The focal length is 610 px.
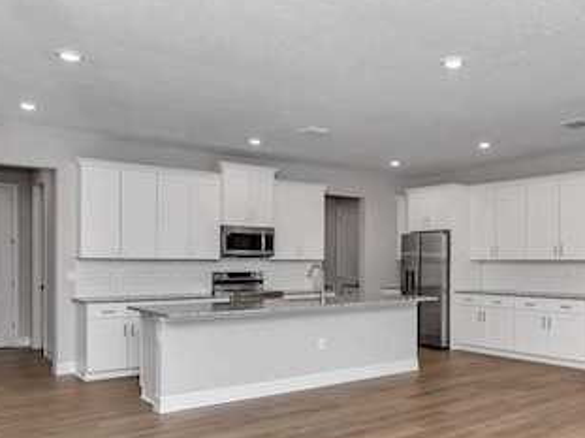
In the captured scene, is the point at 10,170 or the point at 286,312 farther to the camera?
the point at 10,170

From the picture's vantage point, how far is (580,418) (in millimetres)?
4550

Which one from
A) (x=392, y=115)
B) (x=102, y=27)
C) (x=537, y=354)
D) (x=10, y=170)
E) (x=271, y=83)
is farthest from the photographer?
(x=10, y=170)

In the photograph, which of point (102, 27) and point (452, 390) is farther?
point (452, 390)

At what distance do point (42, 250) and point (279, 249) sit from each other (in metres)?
3.31

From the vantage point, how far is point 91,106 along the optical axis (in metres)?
5.89

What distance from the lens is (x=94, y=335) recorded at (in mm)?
6582

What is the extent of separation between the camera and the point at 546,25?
3.47m

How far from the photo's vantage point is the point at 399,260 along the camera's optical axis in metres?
9.66

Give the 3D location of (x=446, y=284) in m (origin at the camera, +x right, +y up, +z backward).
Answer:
(2.26, -0.96, -8.58)

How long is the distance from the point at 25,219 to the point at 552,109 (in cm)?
755

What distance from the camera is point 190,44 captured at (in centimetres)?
410

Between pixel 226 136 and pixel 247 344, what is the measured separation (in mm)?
2514

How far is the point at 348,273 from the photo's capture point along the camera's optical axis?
10.8m

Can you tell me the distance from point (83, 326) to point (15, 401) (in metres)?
1.10

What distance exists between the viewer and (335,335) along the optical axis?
6.19 m

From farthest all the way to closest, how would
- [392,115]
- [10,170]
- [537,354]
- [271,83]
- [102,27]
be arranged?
[10,170] → [537,354] → [392,115] → [271,83] → [102,27]

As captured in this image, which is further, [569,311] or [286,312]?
[569,311]

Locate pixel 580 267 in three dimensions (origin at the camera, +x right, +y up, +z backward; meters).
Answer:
(3.71, -0.62, -7.36)

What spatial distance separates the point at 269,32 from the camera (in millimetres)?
3823

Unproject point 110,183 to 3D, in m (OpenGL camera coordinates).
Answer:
(-1.94, 0.37, -7.01)

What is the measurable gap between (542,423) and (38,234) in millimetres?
7277

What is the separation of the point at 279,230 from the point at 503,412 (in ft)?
13.7
